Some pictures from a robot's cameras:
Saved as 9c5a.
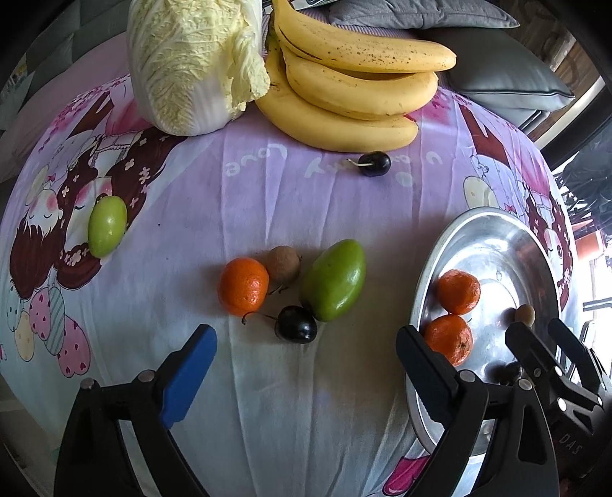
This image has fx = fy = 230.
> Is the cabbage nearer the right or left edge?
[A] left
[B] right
[A] left
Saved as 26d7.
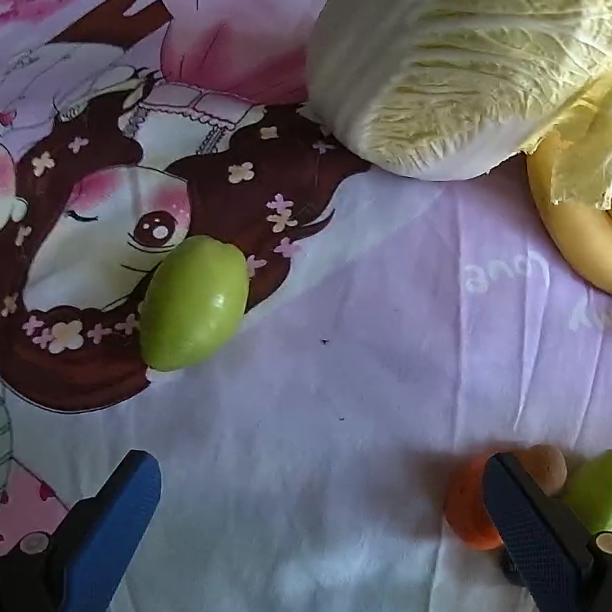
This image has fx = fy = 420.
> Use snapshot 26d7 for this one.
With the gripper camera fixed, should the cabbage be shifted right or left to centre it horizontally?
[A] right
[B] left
[B] left
